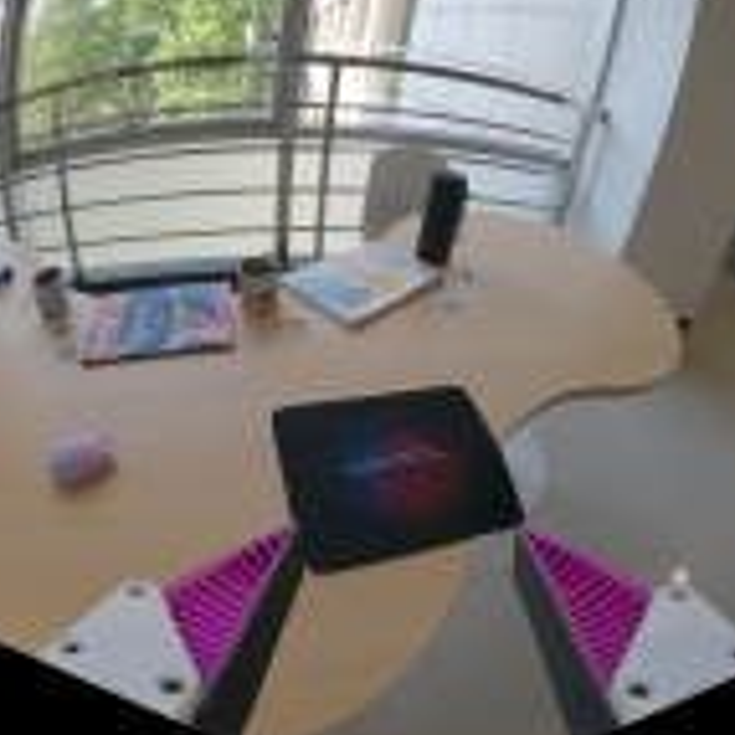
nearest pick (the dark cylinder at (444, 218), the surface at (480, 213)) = dark cylinder at (444, 218)
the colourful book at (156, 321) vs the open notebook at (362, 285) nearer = colourful book
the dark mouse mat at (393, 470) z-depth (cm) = 56.8
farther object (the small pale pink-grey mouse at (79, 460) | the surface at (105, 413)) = surface at (105, 413)
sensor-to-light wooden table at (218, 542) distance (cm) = 46.5
